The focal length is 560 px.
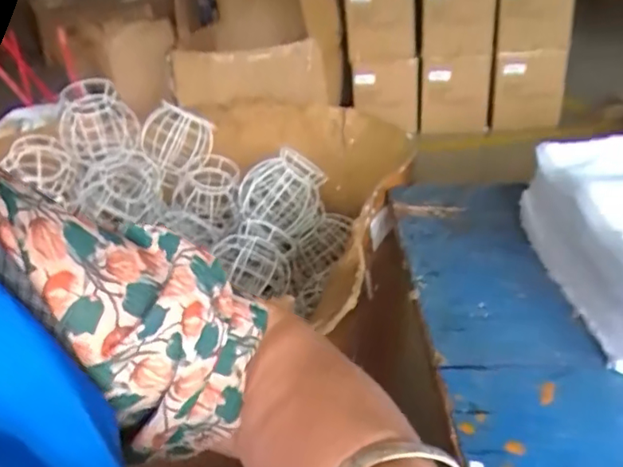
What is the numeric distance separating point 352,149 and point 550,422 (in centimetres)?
76.7

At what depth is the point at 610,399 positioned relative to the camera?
1.320 feet

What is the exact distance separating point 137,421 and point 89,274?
8.2 cm

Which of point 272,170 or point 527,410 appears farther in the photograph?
point 272,170

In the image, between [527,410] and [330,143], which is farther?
[330,143]

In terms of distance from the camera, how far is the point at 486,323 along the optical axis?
0.480 metres

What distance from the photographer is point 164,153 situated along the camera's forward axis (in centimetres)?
111.0

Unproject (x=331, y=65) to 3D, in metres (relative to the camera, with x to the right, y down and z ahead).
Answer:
(0.102, -0.843, 2.806)

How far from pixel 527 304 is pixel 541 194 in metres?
0.114

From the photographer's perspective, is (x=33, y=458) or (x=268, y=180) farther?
(x=268, y=180)

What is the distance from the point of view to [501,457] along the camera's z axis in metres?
0.364

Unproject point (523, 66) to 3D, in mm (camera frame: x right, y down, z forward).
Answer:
(1001, -790, 2644)

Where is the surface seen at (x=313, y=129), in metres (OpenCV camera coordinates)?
(0.004, -0.204, 1.097)

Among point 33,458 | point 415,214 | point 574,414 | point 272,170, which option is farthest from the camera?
point 272,170

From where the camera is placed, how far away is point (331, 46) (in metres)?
2.805

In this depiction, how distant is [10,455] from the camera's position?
186 millimetres

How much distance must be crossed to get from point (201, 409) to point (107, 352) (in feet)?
0.173

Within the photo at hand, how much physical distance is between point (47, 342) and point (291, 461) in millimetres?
106

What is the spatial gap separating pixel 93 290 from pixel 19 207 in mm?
43

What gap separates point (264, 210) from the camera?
1088mm

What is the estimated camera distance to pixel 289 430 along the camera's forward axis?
227mm

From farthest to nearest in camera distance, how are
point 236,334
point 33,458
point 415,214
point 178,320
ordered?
point 415,214, point 236,334, point 178,320, point 33,458

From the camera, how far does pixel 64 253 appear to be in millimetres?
223
